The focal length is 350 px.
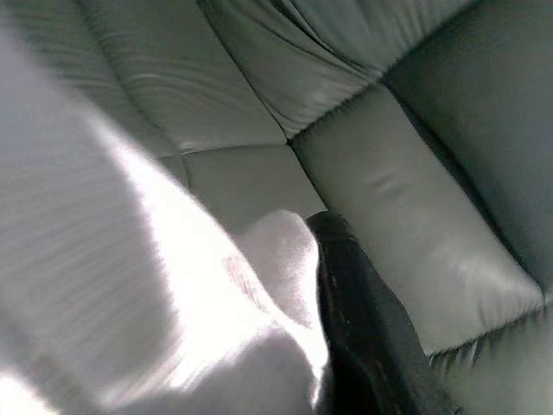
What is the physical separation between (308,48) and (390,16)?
6.34 inches

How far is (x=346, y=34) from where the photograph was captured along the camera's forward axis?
672mm

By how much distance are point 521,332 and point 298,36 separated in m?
0.69

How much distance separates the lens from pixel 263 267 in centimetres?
6.6

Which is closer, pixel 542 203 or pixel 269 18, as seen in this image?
pixel 542 203

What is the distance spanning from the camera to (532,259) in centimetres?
59.7

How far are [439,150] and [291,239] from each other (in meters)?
0.67

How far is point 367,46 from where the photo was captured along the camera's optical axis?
677 millimetres

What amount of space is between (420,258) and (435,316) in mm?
110

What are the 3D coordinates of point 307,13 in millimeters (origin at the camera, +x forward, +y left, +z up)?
(676, -57, 370)

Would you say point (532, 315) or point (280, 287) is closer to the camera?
point (280, 287)

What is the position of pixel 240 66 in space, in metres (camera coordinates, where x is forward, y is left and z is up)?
(0.741, 0.079, 0.292)

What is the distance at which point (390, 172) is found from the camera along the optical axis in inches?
25.82

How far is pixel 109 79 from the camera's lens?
535mm

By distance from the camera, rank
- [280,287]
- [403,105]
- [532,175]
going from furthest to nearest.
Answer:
[403,105] > [532,175] > [280,287]

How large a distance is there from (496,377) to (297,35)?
0.72 m

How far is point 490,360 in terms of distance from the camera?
0.60 m

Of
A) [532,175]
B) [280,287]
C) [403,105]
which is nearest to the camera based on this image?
[280,287]

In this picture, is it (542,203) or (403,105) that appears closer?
(542,203)

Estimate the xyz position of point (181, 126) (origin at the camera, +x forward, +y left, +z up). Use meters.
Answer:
(0.578, 0.161, 0.127)

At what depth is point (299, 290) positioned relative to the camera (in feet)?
0.20

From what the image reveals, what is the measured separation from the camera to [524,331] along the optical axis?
60.1 cm

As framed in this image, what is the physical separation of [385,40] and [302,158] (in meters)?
0.28
